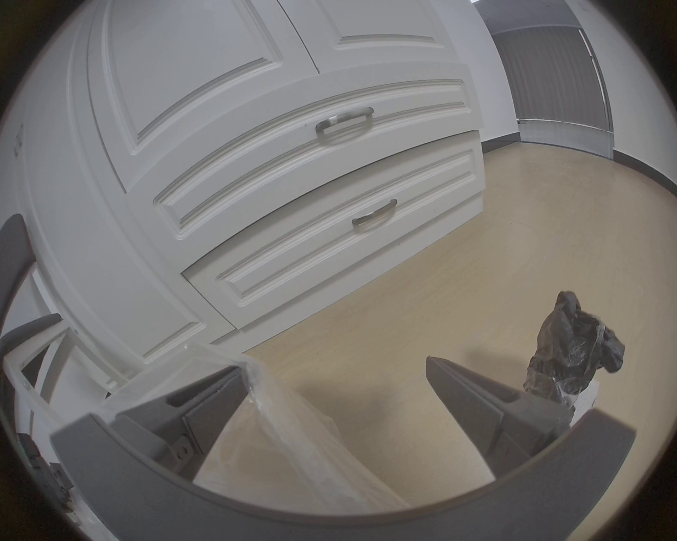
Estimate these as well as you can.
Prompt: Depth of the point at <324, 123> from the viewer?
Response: approximately 9.5 in

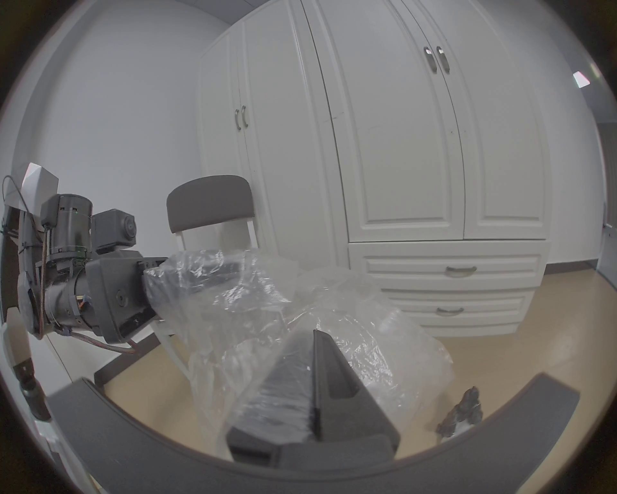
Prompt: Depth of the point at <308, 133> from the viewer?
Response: approximately 20.8 in

